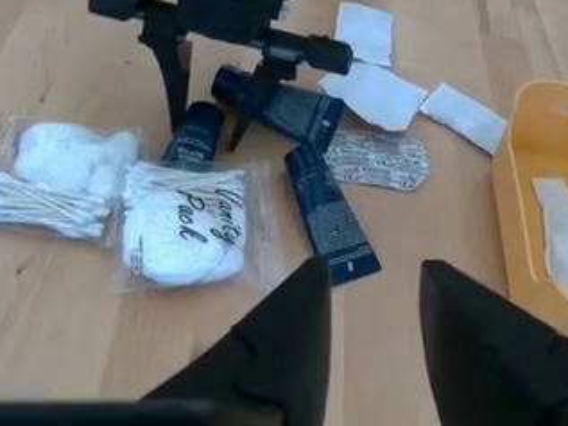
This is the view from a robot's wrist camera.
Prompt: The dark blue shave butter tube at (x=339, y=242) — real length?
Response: Probably 105 mm.

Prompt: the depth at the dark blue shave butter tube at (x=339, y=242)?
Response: The depth is 403 mm.

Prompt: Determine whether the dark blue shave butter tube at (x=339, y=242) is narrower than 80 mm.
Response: Yes

